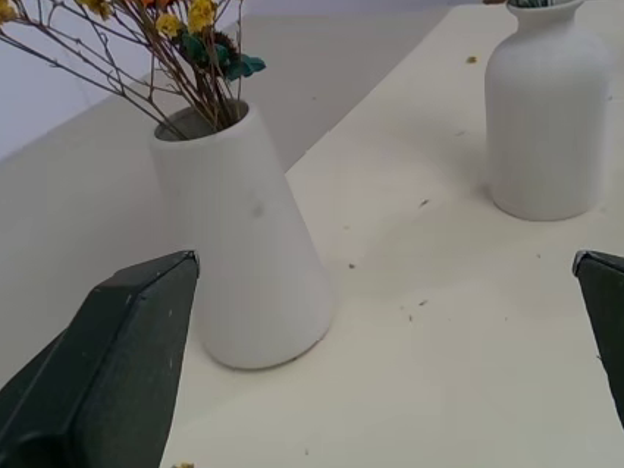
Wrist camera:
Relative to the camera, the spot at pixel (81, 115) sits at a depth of 0.743 metres.
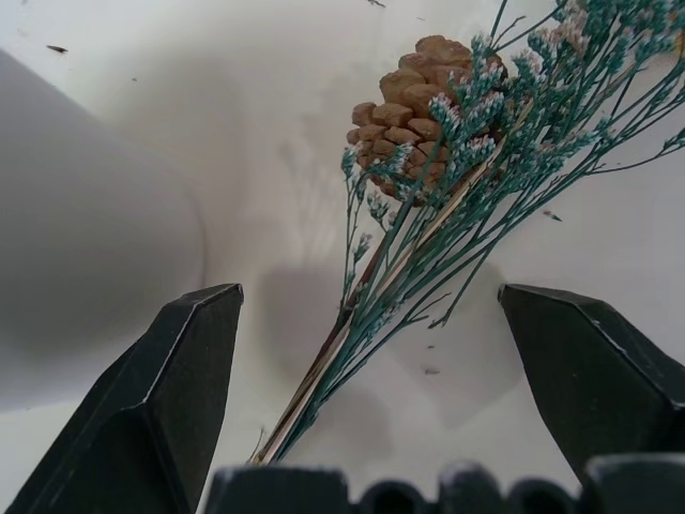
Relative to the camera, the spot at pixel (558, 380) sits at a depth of 0.081 metres.
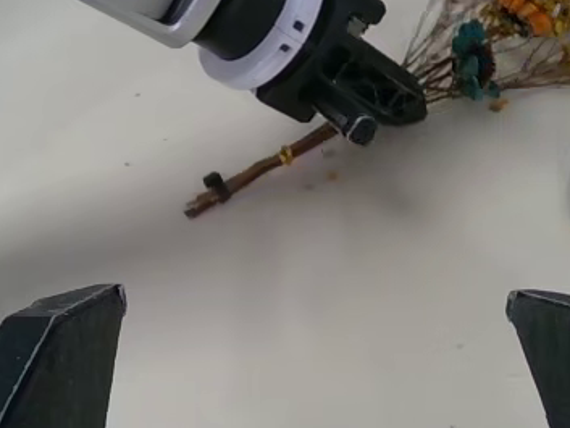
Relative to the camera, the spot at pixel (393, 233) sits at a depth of 0.290 metres.
